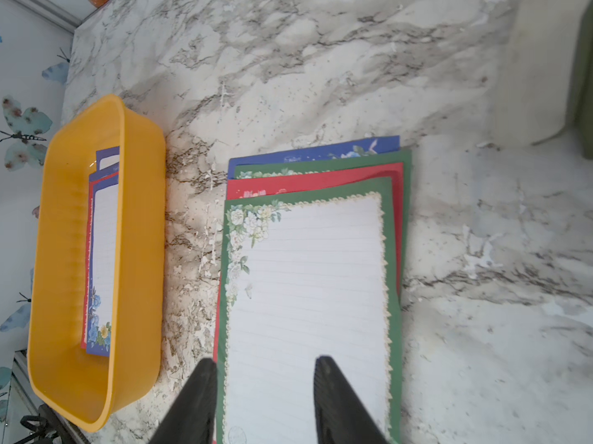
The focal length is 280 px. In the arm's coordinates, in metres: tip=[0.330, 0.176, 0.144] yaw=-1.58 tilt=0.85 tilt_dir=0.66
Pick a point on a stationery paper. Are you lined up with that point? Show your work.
Stationery paper: at (309, 259)
Where the gripper would land if lowered straight down: (366, 319)
Offset right in the image ≈ -0.044 m
Offset up in the image ≈ 0.041 m
Image right, in the arm's axes = (cos(yaw), sin(yaw)) = (cos(-1.58), sin(-1.58)) = (-0.009, -1.000)
Image up, in the arm's axes = (-sin(yaw), cos(yaw)) = (1.000, -0.009)
Move = offset right * image right + offset up * image up = -0.044 * (-0.009, -1.000) + 0.041 * (1.000, -0.009) = (0.041, 0.044) m
Target = tip + move = (0.330, 0.176) + (0.041, 0.044) = (0.371, 0.220) m
Distance to move = sqrt(0.041^2 + 0.044^2) = 0.060 m
Lined up (within 0.02 m)? 0.060 >= 0.02, so no
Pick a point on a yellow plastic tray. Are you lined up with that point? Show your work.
Yellow plastic tray: at (86, 385)
Where the gripper would land if lowered straight down: (366, 319)
Offset right in the image ≈ -0.361 m
Offset up in the image ≈ -0.113 m
Image right, in the arm's axes = (cos(yaw), sin(yaw)) = (cos(-1.58), sin(-1.58)) = (-0.009, -1.000)
Image up, in the arm's axes = (-sin(yaw), cos(yaw)) = (1.000, -0.009)
Move = offset right * image right + offset up * image up = -0.361 * (-0.009, -1.000) + (-0.113) * (1.000, -0.009) = (-0.110, 0.362) m
Target = tip + move = (0.330, 0.176) + (-0.110, 0.362) = (0.220, 0.538) m
Distance to move = sqrt((-0.110)^2 + 0.362^2) = 0.378 m
Lined up (within 0.02 m)? 0.378 >= 0.02, so no
